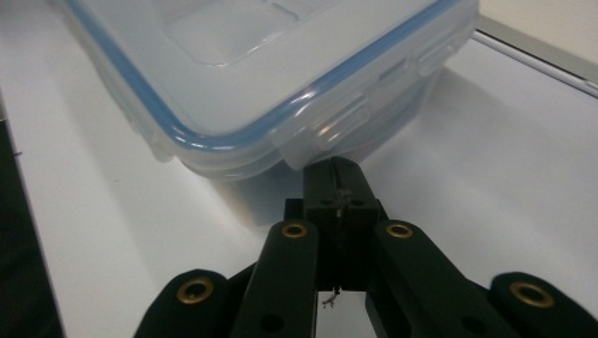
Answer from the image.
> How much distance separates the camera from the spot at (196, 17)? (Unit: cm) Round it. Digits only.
22
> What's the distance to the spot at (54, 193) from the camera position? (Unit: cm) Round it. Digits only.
15
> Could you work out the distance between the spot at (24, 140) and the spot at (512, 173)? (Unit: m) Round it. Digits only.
0.25
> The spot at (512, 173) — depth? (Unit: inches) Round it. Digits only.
5
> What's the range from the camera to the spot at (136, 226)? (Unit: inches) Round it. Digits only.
5
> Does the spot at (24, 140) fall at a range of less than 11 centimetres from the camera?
No
